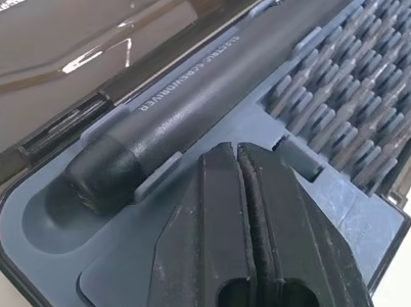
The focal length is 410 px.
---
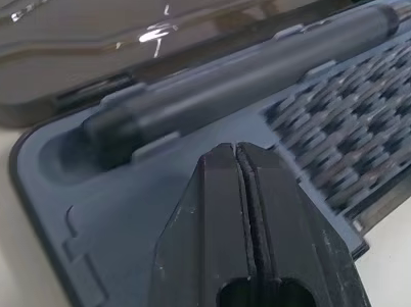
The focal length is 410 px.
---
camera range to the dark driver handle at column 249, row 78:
12.9 cm
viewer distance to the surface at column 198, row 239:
6.5 cm
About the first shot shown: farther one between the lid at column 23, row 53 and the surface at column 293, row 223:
The lid at column 23, row 53
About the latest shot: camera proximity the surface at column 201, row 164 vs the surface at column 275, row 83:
The surface at column 201, row 164
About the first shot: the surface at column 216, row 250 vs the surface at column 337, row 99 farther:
The surface at column 337, row 99
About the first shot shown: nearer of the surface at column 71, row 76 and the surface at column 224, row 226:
The surface at column 224, row 226
